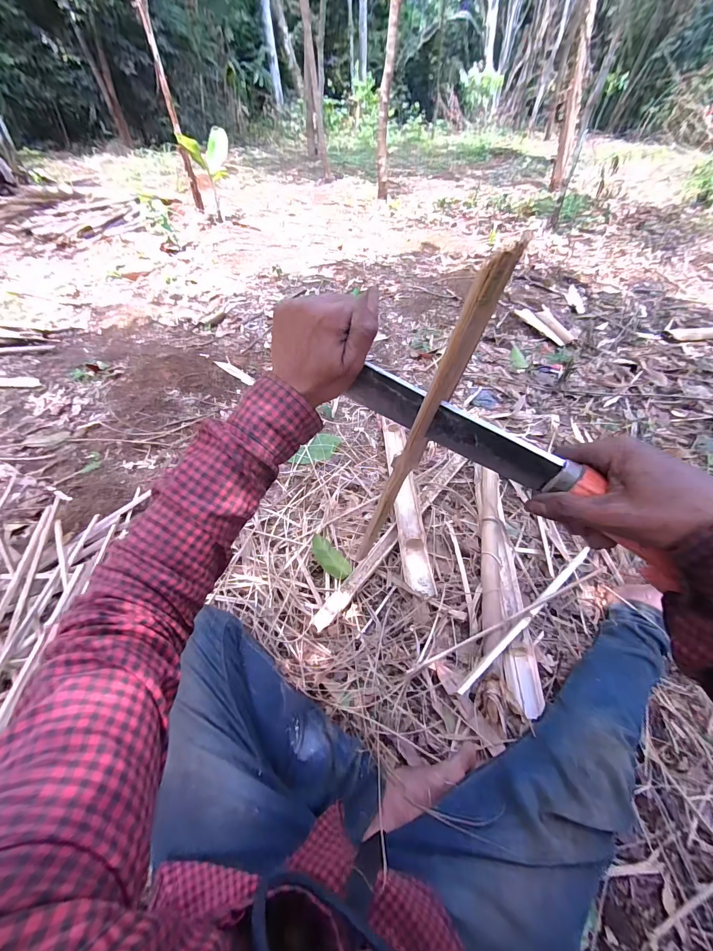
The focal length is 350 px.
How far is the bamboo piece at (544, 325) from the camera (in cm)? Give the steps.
Opposite edges: (524, 307), (572, 343)
True size: about 26.9 cm
Size in the image = sqrt((572 - 524)^2 + (343 - 307)^2) = 60 px
Depth = focal length * true size / size in the image = 350 * 26.9 / 60 = 156.9 cm
